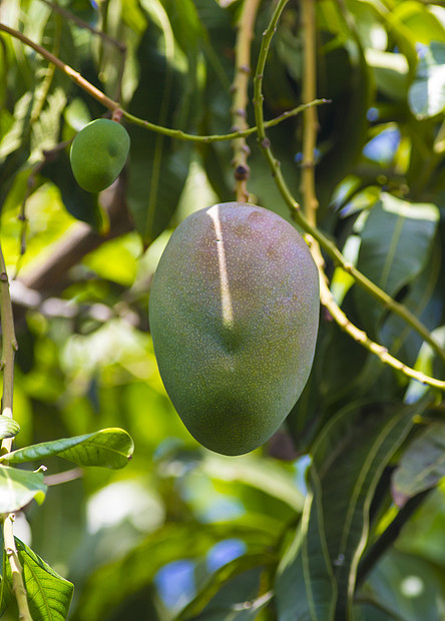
<question>what is distance between the surface at x=322, y=510 and the green fruit near x=234, y=323
Use inches.</question>
<answer>8.4 inches</answer>
<question>what is distance between the surface at x=334, y=124 and the elongated leaf near x=356, y=482
Use inches.</question>
<answer>10.1 inches</answer>
<question>what is distance between the surface at x=210, y=250 and the surface at x=444, y=412
Use inches.</question>
<answer>10.2 inches</answer>
<question>The surface at x=210, y=250 is how far from the camera, in inches?</question>
<answer>21.4 inches</answer>
